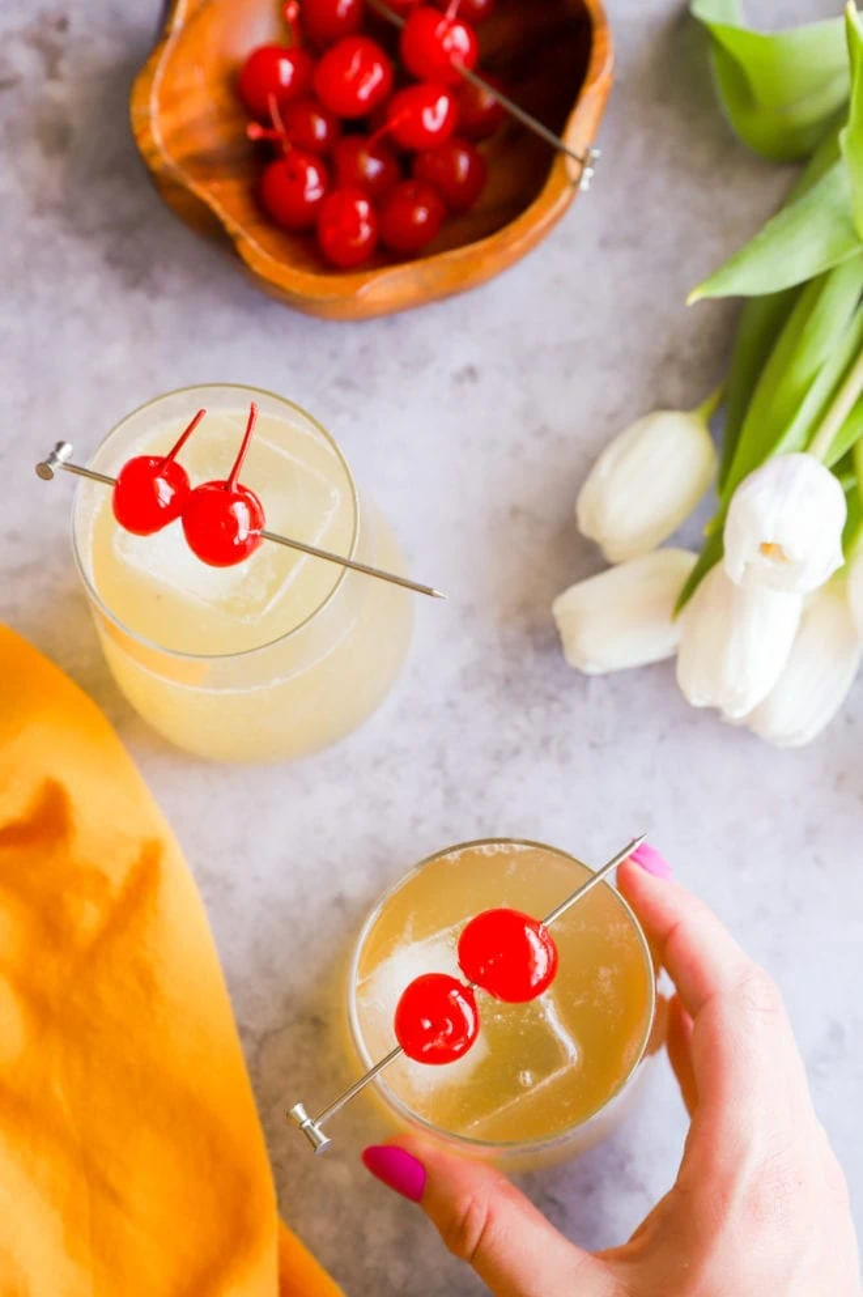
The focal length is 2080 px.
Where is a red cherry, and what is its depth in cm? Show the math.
Location: (225, 514)
Endpoints: (212, 566), (253, 402)
Size in pixels = sqrt((253 - 212)^2 + (566 - 402)^2) = 169 px
Physical size: about 4.1 cm
Distance = focal length * physical size / size in pixels = 2080 * 4.1 / 169 = 50.5 cm
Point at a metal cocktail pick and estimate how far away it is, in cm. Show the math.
Location: (279, 540)
Endpoints: (47, 458), (443, 595)
Size in pixels = sqrt((443 - 47)^2 + (595 - 458)^2) = 419 px
Physical size: about 10.1 cm
Distance = focal length * physical size / size in pixels = 2080 * 10.1 / 419 = 50.1 cm
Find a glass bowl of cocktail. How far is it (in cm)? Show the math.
Location: (253, 604)
Endpoints: (147, 404), (327, 741)
Size in pixels = sqrt((327 - 147)^2 + (741 - 404)^2) = 382 px
Physical size: about 10.0 cm
Distance = focal length * physical size / size in pixels = 2080 * 10.0 / 382 = 54.5 cm
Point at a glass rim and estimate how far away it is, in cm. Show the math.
Location: (424, 1121)
Endpoints: (442, 849), (541, 1149)
Size in pixels = sqrt((541 - 442)^2 + (1149 - 849)^2) = 316 px
Physical size: about 8.2 cm
Distance = focal length * physical size / size in pixels = 2080 * 8.2 / 316 = 54.0 cm
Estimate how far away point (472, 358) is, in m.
0.643
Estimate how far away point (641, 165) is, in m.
0.646
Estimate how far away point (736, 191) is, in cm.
64.7
